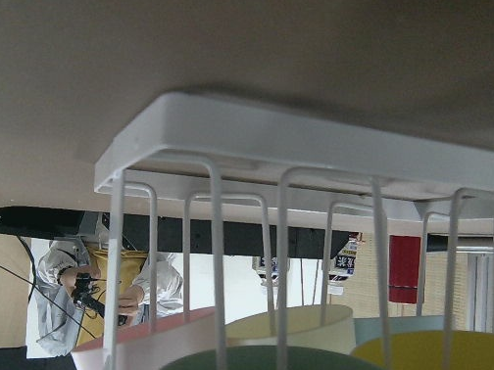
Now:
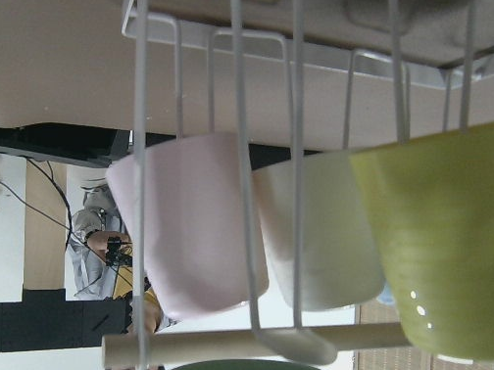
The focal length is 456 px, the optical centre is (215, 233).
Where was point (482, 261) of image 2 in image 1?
out of view
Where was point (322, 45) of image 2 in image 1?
[300, 188]
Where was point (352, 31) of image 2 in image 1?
[330, 184]
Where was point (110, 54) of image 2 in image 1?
[80, 181]
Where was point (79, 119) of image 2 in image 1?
[46, 206]
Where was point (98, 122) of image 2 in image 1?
[66, 207]
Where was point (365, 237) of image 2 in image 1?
out of view
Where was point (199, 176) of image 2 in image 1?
out of view
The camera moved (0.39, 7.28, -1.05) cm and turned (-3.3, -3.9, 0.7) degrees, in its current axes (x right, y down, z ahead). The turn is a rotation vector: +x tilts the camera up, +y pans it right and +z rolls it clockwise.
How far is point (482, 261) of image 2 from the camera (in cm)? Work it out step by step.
Same point in image 1: out of view, so can't triangulate
Estimated depth ≈ 14.8 cm
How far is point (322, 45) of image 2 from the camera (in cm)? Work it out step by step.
Same point in image 1: (300, 188)
Lens distortion: small
With the camera's turn undone = (300, 188) rotated by (3.3, 3.9, -0.7) degrees = (333, 159)
Parallax in y = 159 - 45 = 114 px
Pixels from centre = 159 - 233 = -74 px
Depth = (focal length · move down - pixels from centre · move ahead) / parallax = (456 · 7.28 - (-74) · (-1.05)) / 114 = (3319.68 - 77.7) / 114 = 3241.98 / 114 = 28.4 cm
